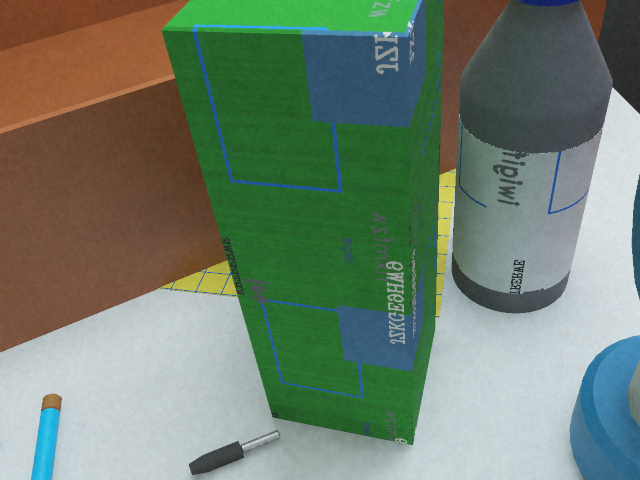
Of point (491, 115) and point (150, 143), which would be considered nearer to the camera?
point (491, 115)

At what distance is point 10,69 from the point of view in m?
0.592

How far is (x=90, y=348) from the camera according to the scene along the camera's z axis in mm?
340

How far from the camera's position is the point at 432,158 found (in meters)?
0.229

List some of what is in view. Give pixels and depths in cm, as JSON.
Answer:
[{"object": "plug", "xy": [229, 453], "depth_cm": 27.9}]

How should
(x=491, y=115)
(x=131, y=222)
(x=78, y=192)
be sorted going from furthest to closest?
1. (x=131, y=222)
2. (x=78, y=192)
3. (x=491, y=115)

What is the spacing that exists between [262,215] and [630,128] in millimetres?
327

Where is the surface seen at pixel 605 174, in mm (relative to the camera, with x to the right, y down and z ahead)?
(178, -41, 400)

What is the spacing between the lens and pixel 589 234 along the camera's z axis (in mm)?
363

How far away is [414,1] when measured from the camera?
0.164 meters

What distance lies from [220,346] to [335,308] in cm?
12.1

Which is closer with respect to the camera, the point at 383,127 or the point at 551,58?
the point at 383,127

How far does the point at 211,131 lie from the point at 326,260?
2.25 inches

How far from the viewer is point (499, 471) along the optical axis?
10.54 inches

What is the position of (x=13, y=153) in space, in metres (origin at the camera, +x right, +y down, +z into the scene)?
(-0.136, -0.038, 0.284)

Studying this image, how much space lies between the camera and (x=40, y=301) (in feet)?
1.105

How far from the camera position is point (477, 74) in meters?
0.262

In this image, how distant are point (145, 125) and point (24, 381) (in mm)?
146
